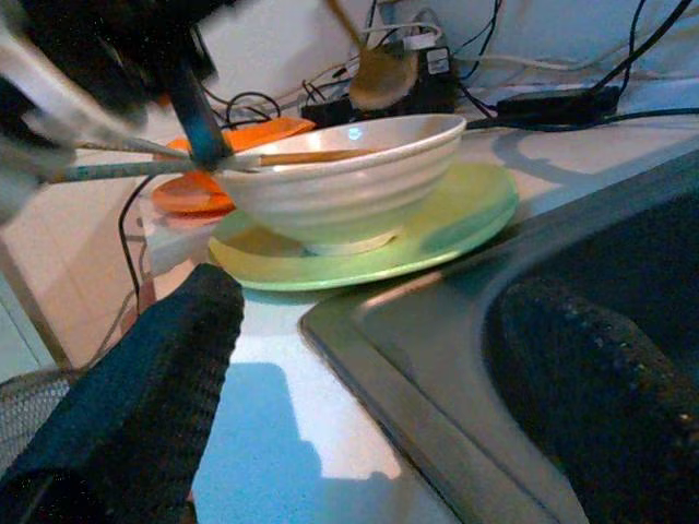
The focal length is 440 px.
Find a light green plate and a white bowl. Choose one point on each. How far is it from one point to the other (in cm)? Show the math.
Light green plate: pixel (472, 204), depth ~ 30.0 cm
White bowl: pixel (345, 206), depth ~ 22.4 cm
Offset across the image ~ 8.8 cm
Depth offset = 30.0 - 22.4 = 7.6 cm
Distance = sqrt(offset across the image**2 + depth offset**2) = sqrt(8.8**2 + 7.6**2) = 11.6 cm
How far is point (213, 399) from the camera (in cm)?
7.9
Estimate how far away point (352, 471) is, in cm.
14.0
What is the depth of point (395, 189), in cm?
22.2
